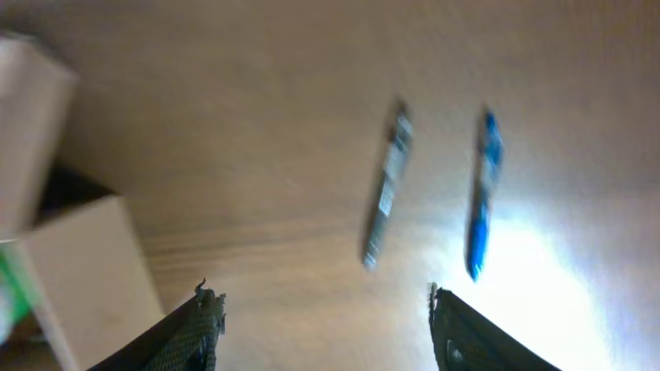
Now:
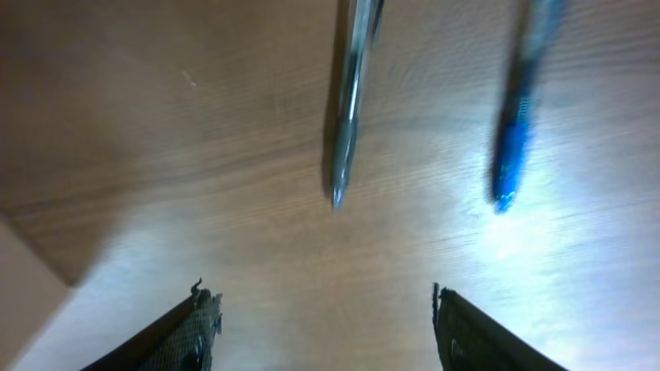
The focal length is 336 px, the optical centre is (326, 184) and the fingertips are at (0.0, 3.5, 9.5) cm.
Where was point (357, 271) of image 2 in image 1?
[375, 319]
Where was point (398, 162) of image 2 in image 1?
[408, 243]
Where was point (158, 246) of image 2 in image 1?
[239, 288]
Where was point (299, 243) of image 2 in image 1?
[336, 294]
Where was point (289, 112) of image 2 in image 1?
[345, 208]
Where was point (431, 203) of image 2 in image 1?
[428, 271]
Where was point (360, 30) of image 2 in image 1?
[393, 164]
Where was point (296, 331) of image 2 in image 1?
out of view
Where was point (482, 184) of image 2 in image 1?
[461, 260]
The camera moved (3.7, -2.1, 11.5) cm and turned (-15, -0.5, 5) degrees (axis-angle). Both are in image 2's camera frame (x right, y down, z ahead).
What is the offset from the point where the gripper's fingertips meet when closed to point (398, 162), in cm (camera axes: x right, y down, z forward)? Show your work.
Same point in image 1: (408, 243)
Lens distortion: small, but the parallax is too slight for a reliable depth
Depth: about 18.6 cm
Right of the camera = (x - centre x) * depth / focal length = (398 - 326) * 18.6 / 336 = 4.0 cm
Down from the camera = (y - centre y) * depth / focal length = (162 - 184) * 18.6 / 336 = -1.2 cm
From the fingertips = (right, down, depth) - fingertips = (4.0, -1.2, 18.6) - (0.0, 3.5, 9.5) = (4.0, -4.7, 9.1) cm
Would the fingertips close on that exact spot? no
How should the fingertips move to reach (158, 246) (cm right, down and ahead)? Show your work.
Same point in image 1: (239, 288)
Lens distortion: small
Without the rotation = (239, 288) rotated by (15, 0.5, -5) degrees = (251, 203)
Parallax in x = 251 - 158 = 93 px
Pixels from centre = 251 - 326 = -75 px
Depth = (focal length * move right - pixels from centre * move ahead) / parallax = (336 * 3.7 - (-75) * 11.5) / 93 = (1243.2 - (-862.5)) / 93 = 2105.7 / 93 = 22.6 cm
Right of the camera = (x - centre x) * depth / focal length = (158 - 326) * 22.6 / 336 = -11.3 cm
Down from the camera = (y - centre y) * depth / focal length = (246 - 184) * 22.6 / 336 = 4.2 cm
From the fingertips = (right, down, depth) - fingertips = (-11.3, 4.2, 22.6) - (0.0, 3.5, 9.5) = (-11.3, 0.7, 13.1) cm
Would the fingertips close on that exact spot? no
